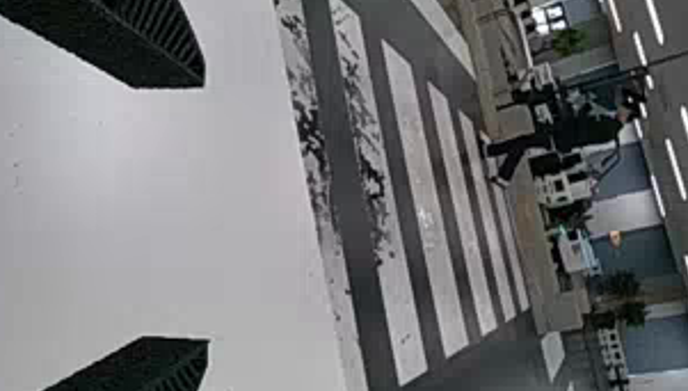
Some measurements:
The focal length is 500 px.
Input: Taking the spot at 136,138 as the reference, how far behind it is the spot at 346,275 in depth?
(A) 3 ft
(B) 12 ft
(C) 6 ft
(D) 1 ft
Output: C
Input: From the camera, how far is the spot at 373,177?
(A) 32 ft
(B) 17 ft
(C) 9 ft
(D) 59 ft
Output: C
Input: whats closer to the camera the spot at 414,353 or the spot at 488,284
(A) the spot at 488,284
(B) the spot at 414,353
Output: B
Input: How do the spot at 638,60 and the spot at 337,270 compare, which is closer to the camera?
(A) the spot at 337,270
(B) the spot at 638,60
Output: A
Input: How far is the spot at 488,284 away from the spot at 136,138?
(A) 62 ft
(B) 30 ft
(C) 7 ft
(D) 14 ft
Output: D
